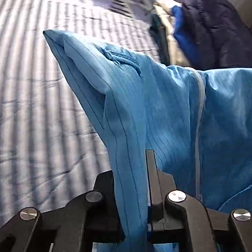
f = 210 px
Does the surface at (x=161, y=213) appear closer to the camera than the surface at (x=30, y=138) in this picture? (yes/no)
yes

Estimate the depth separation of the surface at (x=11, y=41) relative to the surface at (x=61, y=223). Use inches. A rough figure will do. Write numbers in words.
eleven inches

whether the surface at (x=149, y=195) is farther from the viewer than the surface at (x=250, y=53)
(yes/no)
no

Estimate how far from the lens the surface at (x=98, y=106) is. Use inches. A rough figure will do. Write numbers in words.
four inches

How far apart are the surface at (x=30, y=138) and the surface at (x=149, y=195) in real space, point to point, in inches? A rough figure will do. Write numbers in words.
nine inches

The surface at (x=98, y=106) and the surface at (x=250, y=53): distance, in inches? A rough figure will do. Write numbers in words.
twenty-two inches

